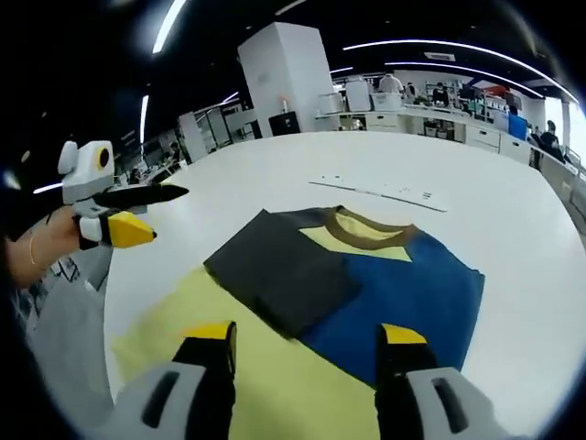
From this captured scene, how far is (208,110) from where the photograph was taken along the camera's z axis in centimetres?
479.8

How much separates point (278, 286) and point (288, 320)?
1.71 inches

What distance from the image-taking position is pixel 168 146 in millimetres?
4476

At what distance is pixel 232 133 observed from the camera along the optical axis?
5.198 m

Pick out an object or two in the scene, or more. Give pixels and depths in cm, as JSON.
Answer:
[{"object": "black panel", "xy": [279, 270], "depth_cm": 21.6}]

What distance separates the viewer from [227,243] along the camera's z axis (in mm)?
280

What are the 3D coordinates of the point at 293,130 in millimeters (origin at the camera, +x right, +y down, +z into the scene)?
(-118, -1455, 2438)

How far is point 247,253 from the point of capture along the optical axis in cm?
24.7

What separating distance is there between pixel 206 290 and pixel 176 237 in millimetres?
249

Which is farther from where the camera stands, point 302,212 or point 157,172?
point 157,172

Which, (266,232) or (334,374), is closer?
(334,374)

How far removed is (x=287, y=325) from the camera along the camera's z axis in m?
0.158

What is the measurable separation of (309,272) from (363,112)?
7.548 ft

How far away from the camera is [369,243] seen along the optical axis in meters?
0.225

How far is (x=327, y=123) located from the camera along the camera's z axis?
2.564 meters

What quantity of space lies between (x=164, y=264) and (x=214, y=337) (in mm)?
318

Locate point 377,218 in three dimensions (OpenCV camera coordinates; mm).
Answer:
(112, -23, 271)
